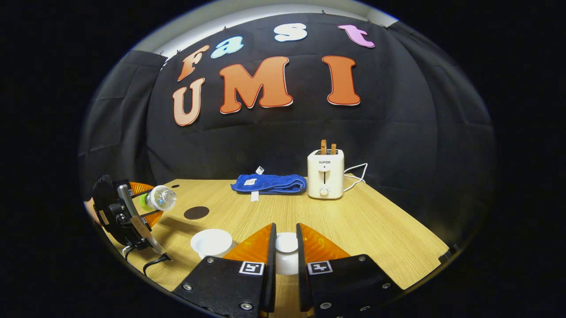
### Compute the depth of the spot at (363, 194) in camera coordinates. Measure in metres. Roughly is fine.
0.43 metres

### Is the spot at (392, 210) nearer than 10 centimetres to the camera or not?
no

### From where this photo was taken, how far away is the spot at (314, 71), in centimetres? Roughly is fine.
49 centimetres

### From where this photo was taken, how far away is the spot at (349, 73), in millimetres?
456 millimetres

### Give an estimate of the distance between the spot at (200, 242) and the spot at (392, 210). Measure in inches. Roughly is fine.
18 inches

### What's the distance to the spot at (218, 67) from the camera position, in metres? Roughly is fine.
0.56 metres

